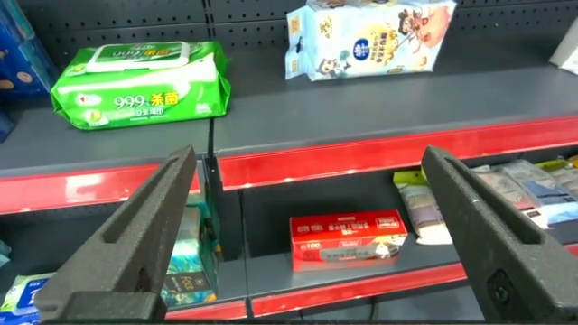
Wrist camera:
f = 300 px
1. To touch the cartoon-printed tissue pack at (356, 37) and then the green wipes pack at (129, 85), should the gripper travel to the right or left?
left
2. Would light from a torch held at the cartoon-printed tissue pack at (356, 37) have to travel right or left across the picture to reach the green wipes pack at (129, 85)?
left
